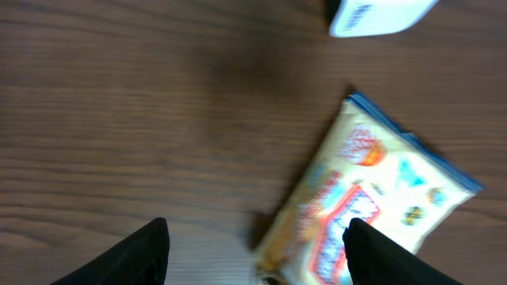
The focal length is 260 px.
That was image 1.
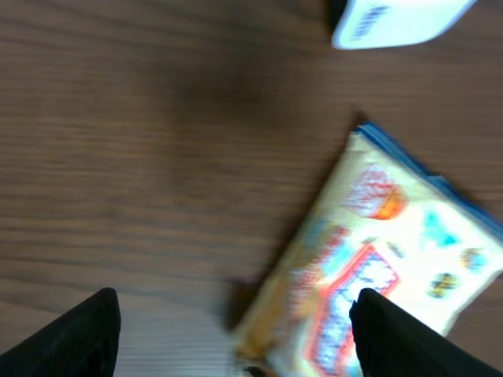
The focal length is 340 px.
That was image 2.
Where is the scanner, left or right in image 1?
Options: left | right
right
